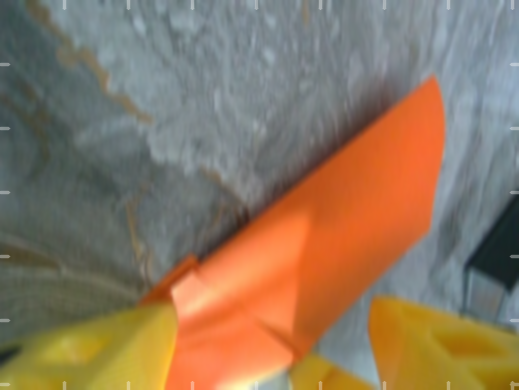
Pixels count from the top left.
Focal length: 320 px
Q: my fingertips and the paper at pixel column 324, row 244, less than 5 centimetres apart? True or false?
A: True.
